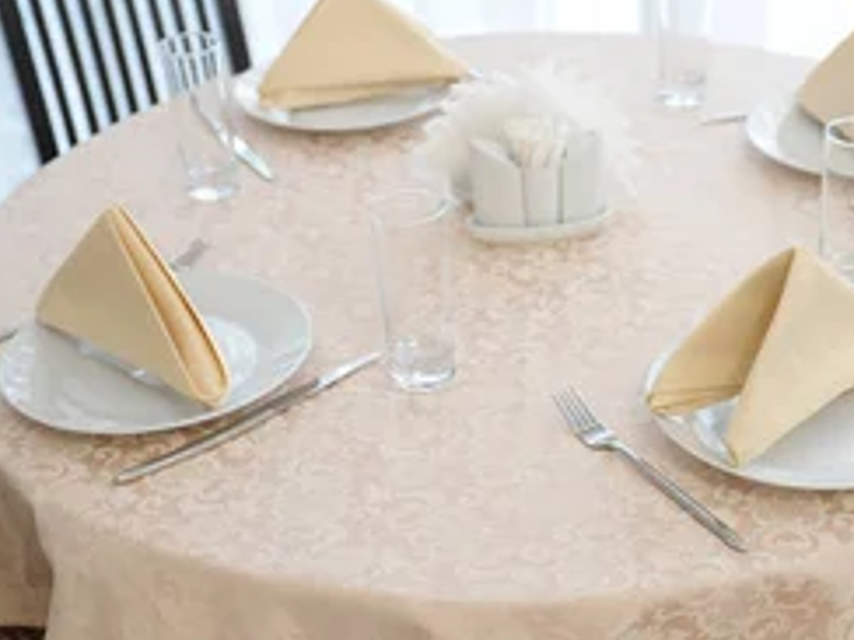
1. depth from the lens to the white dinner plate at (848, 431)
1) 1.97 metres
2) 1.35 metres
2
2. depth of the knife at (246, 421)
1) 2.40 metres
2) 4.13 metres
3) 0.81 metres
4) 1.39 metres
4
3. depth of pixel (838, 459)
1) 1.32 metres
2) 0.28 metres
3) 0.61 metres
1
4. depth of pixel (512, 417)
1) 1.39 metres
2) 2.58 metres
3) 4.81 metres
1
